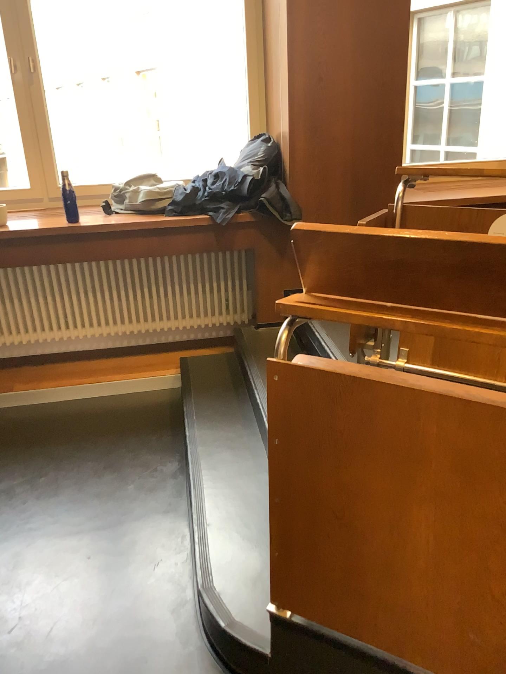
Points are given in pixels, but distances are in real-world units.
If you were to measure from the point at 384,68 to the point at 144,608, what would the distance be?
8.44 ft

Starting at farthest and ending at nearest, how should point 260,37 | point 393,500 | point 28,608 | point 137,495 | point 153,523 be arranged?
1. point 260,37
2. point 137,495
3. point 153,523
4. point 28,608
5. point 393,500

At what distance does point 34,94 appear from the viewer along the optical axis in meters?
3.17

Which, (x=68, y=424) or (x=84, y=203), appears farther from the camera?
(x=84, y=203)

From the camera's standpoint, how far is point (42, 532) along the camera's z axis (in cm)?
213

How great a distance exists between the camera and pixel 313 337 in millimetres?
2275

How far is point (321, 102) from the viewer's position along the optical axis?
276 centimetres

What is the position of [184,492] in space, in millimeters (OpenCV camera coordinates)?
(-278, 672, 2320)

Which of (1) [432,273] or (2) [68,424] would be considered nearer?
(1) [432,273]

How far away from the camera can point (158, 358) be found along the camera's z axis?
338cm

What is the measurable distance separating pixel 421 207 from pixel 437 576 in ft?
5.86

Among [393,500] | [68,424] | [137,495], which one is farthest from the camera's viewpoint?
[68,424]

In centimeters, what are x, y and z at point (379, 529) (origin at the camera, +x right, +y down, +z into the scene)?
(26, 40, 112)

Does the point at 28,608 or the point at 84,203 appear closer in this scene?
the point at 28,608

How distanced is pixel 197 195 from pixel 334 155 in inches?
28.7

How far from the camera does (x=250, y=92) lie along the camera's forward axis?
337 centimetres

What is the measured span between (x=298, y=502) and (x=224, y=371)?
191 centimetres

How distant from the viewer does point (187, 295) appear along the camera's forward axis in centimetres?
343

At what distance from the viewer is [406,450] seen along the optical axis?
1.05 meters

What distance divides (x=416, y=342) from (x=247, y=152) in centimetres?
179

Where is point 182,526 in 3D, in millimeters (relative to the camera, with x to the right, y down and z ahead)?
(-265, 747, 2133)

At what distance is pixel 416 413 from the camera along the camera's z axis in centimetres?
101

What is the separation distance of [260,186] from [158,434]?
54.5 inches
